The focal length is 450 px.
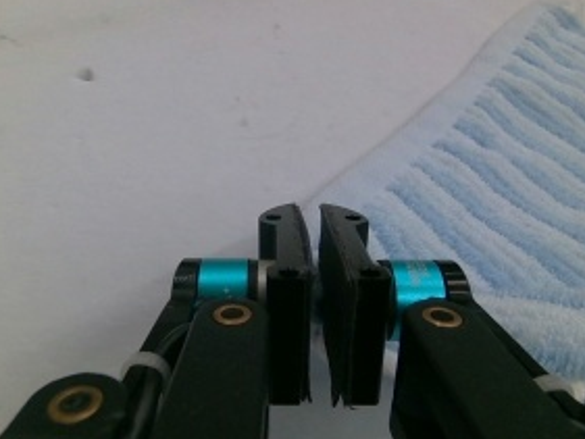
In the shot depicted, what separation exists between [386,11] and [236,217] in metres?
0.149

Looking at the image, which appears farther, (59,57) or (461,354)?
(59,57)

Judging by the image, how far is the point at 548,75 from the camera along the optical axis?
226 millimetres

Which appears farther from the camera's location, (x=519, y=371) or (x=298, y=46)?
(x=298, y=46)

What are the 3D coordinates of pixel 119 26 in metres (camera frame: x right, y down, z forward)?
(-0.070, -0.078, 0.178)

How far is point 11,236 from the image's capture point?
0.120m

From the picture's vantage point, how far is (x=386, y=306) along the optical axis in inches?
3.13

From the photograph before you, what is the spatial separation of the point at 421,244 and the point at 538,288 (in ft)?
0.123

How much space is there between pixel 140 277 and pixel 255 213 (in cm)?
4.0

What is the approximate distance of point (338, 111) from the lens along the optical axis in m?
0.178

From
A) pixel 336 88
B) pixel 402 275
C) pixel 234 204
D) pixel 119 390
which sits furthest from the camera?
pixel 336 88

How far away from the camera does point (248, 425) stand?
0.051 meters

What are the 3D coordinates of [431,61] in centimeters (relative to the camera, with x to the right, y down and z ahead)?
(6.3, -7.2, 21.1)

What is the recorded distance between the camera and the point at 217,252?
0.132 meters

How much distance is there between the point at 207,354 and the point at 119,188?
90mm

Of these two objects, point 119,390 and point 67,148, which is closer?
point 119,390

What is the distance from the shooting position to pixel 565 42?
0.248 meters

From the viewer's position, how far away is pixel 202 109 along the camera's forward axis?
0.162m

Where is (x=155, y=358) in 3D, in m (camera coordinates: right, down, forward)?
(-0.021, 0.021, 0.068)

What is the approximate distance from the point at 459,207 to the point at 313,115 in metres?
0.063

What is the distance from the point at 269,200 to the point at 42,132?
0.252ft

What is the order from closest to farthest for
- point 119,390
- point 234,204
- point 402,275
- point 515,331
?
point 119,390
point 402,275
point 515,331
point 234,204

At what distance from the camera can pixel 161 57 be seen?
17.2 centimetres
